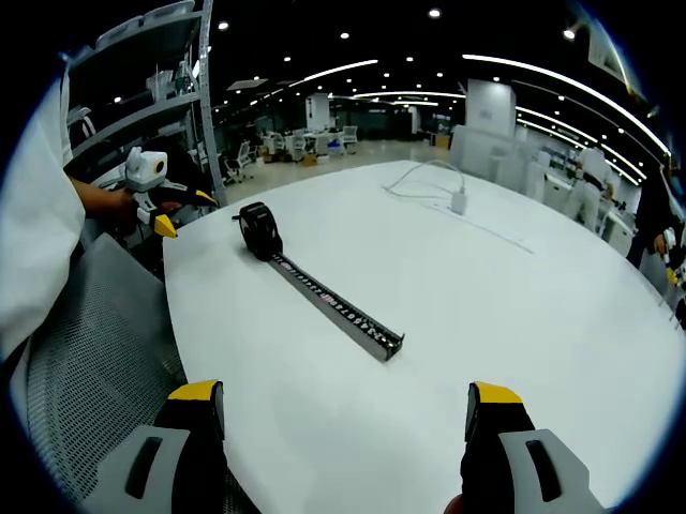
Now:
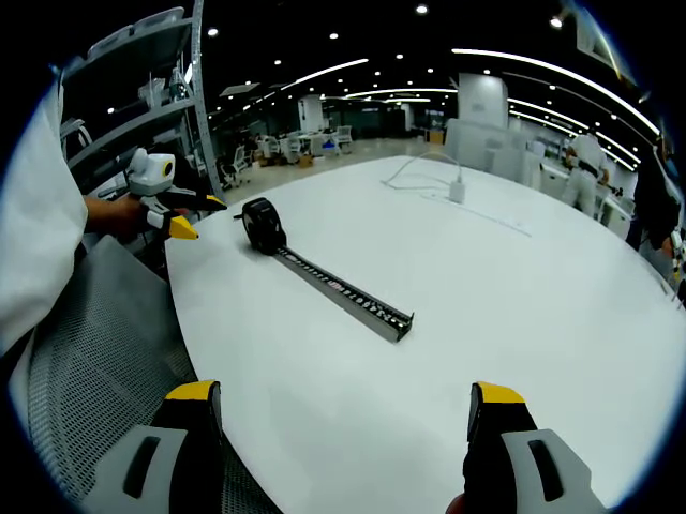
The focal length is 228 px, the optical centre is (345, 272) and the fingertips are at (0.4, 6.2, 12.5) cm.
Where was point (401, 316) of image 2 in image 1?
[392, 336]
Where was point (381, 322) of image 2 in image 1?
[371, 341]
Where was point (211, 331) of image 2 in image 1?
[204, 336]
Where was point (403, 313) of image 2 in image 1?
[394, 332]
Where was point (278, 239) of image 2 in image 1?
[273, 245]
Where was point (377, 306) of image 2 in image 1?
[369, 324]
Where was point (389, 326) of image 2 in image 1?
[379, 345]
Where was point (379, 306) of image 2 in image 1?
[371, 324]
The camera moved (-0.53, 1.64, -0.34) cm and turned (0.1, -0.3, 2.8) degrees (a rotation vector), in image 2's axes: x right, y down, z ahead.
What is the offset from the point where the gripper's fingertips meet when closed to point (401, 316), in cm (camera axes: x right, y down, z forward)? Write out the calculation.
In image 1: (392, 336)
Lens distortion: small
Corrected for the turn = (392, 336) rotated by (-0.1, 0.3, -2.8) degrees = (396, 334)
Disparity in y = 334 - 316 = 18 px
Pixels from centre = 334 - 272 = 62 px
Depth = (focal length · move down - pixels from centre · move ahead) / disparity = (228 · 1.64 - 62 · (-0.34)) / 18 = (373.92 - (-21.08)) / 18 = 395 / 18 = 21.9 cm
Right of the camera ≈ 5.6 cm
Down from the camera ≈ 4.4 cm
Offset = (right, down, depth) - fingertips = (5.6, 4.4, 21.9) - (0.4, 6.2, 12.5) = (5.2, -1.8, 9.4) cm
Between the fingers? no
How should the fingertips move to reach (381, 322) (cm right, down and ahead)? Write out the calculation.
In image 1: (371, 341)
Lens distortion: small
Corrected for the turn = (371, 341) rotated by (-0.1, 0.3, -2.8) degrees = (376, 340)
Disparity in y = 340 - 322 = 18 px
Pixels from centre = 340 - 272 = 68 px
Depth = (focal length · move down - pixels from centre · move ahead) / disparity = (228 · 1.64 - 68 · (-0.34)) / 18 = (373.92 - (-23.12)) / 18 = 397.04 / 18 = 22.1 cm
Right of the camera ≈ 3.6 cm
Down from the camera ≈ 5.0 cm
Offset = (right, down, depth) - fingertips = (3.6, 5.0, 22.1) - (0.4, 6.2, 12.5) = (3.2, -1.2, 9.6) cm
Between the fingers? no
